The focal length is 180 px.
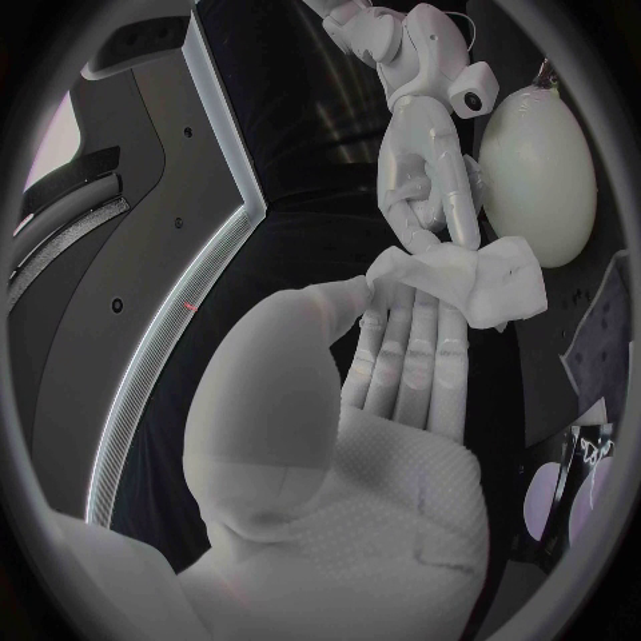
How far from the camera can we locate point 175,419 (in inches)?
27.29

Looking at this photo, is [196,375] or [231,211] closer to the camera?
[196,375]

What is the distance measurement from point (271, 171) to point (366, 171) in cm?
76.4

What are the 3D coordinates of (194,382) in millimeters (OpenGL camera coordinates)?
(-666, -252, -781)

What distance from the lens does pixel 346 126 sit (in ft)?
2.877

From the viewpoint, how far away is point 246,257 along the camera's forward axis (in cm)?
119.9

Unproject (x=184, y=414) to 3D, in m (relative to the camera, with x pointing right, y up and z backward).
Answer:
(-0.680, -0.367, -0.697)

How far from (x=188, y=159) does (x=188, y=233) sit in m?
0.413

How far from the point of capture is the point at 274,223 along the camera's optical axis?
132.0 centimetres

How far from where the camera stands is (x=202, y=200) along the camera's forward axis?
38.29 inches

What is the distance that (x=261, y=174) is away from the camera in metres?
1.300

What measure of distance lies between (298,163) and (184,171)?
31.46 inches

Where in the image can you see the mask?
[469,277]

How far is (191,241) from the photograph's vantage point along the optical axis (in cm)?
96.7

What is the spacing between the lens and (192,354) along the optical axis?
0.881m

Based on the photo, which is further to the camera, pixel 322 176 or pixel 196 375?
pixel 322 176

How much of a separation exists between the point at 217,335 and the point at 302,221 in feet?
2.739
